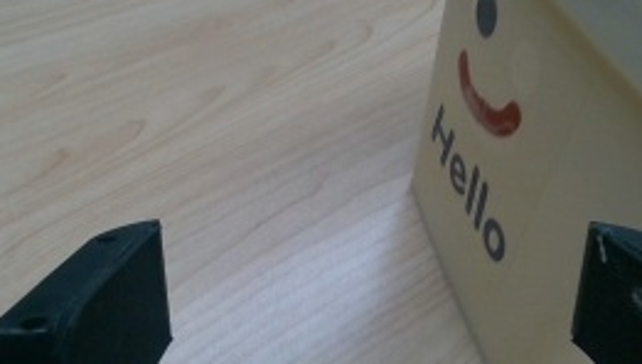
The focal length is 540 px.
Measure the straight-line distance from the bin wall near (534, 173) to point (390, 205). [millimeters] Answer: approximately 107mm
Measure the straight-line distance from point (298, 183) to point (377, 247). [millimeters] Answer: approximately 53mm
Measure the straight-line distance from point (188, 47) to point (589, 38). [millimeters] Answer: approximately 265mm
Measure the straight-line distance from point (613, 188) to point (510, 267). [millimeters] Answer: approximately 65mm
Say which is more distant from the camera: point (613, 188) or the bin wall near (534, 173). Answer: the bin wall near (534, 173)
